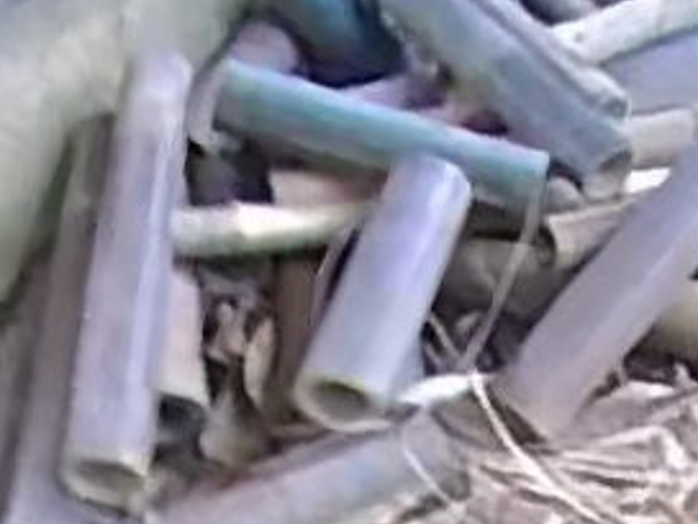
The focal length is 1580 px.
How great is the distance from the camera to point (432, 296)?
5.546 ft

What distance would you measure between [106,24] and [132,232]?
0.873ft

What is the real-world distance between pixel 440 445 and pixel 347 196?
0.31 metres

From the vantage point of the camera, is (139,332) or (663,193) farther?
(663,193)

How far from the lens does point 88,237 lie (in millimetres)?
1525

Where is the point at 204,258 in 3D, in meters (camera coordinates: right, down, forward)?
(-0.144, -0.004, 1.586)

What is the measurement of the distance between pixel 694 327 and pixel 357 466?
0.38m

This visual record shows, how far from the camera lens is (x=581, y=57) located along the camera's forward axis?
180.0 centimetres

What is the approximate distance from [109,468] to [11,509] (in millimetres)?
112

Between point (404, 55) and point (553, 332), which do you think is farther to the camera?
point (404, 55)

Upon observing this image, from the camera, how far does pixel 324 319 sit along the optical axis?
168.6cm

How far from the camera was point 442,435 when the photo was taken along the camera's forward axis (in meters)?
1.40

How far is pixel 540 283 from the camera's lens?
152.5 cm

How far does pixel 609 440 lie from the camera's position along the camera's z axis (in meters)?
1.44

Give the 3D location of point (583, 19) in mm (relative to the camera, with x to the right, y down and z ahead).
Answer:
(280, -289, 1887)

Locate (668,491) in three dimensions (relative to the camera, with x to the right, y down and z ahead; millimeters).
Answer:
(284, 204, 1390)

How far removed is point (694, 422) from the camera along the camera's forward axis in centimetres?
144.9

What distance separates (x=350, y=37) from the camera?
177.5cm

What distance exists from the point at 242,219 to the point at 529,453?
0.36 m

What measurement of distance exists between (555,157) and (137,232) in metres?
0.42
